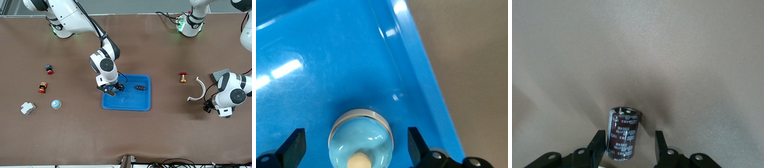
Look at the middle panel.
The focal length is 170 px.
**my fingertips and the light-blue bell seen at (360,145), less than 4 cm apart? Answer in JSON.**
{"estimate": true}

